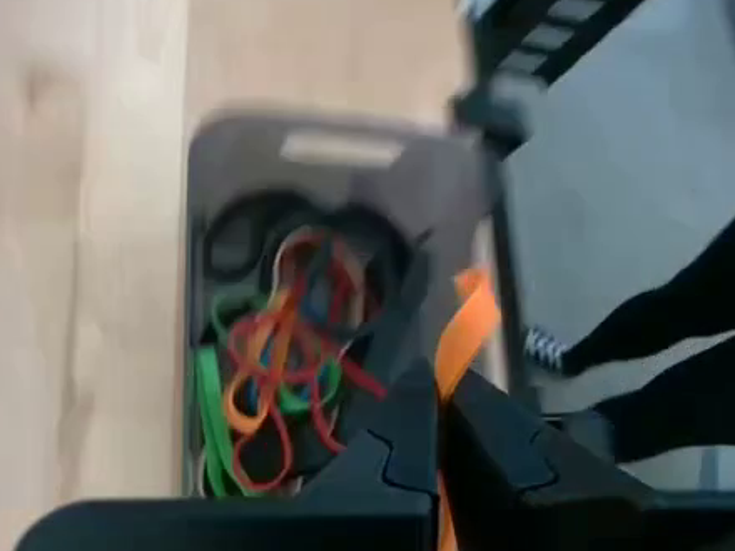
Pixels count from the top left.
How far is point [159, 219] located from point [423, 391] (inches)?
Best guess: 8.9 inches.

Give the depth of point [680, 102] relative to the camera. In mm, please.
It's roughly 1716 millimetres from the lens.

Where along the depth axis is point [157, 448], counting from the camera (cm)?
Depth: 24.9 centimetres.

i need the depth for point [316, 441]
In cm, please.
The camera is 23.5 centimetres from point [316, 441].

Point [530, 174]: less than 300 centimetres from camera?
Yes

